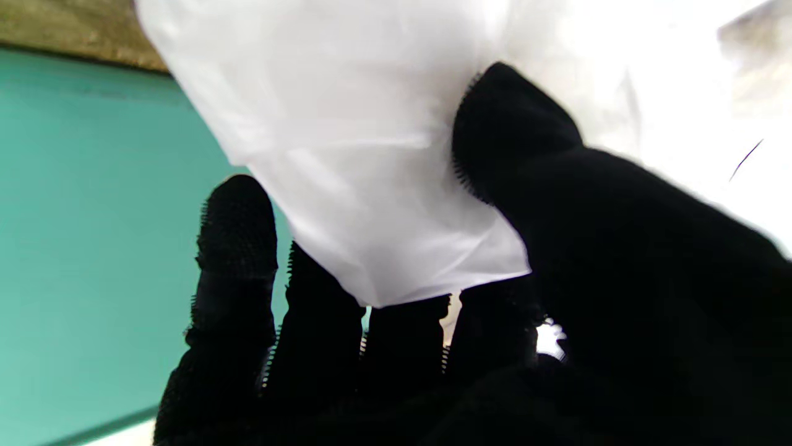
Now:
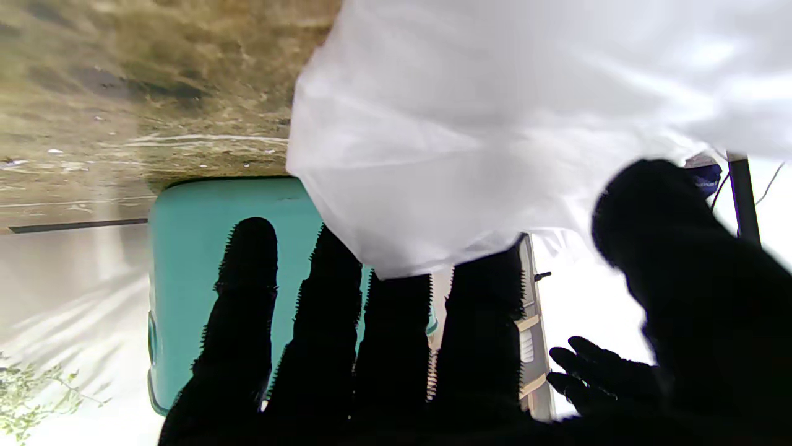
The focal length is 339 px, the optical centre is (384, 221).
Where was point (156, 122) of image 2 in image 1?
out of view
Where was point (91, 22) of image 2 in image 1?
out of view
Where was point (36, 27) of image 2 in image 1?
out of view
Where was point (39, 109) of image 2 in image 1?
out of view
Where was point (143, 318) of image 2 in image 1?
out of view
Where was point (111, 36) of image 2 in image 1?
out of view
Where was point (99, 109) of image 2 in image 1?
out of view
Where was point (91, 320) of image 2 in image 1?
out of view
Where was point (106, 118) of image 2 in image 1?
out of view
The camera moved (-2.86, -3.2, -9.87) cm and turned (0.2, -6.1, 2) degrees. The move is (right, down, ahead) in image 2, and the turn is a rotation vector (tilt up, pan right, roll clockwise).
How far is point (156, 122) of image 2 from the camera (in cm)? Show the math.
Match in image 1: out of view, so can't triangulate
Depth by eye ≈ 12.0 cm
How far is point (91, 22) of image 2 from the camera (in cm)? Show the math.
Match in image 1: out of view, so can't triangulate
Depth by eye ≈ 6.8 cm
